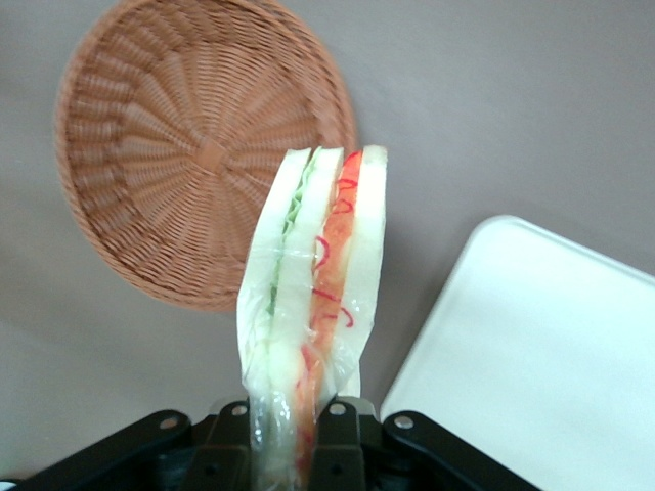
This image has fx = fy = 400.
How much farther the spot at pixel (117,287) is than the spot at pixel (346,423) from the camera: 34.9 cm.
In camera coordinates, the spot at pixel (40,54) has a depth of 42.0 cm.
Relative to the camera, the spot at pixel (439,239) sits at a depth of 39.0 cm.
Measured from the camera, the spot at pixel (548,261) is 37.4 cm away.
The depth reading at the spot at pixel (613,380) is 38.4 cm.
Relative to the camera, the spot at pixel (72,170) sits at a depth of 38.7 cm.
